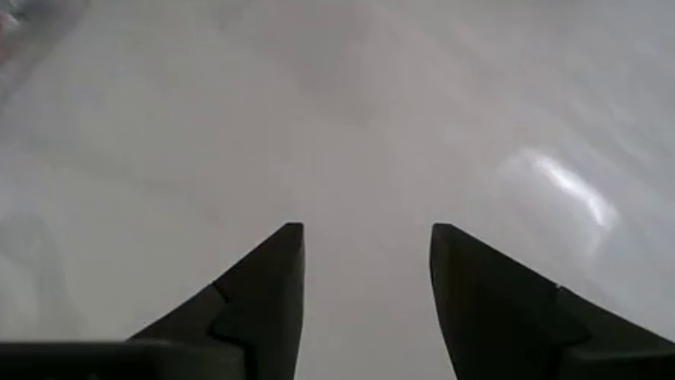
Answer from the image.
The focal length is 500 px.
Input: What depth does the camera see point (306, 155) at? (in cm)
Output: about 33 cm
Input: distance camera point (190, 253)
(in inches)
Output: about 14 in
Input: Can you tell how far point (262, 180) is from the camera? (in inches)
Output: about 13 in
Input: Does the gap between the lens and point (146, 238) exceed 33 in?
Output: no
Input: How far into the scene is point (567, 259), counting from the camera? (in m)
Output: about 0.25 m
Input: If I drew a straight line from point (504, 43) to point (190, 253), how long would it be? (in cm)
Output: about 25 cm
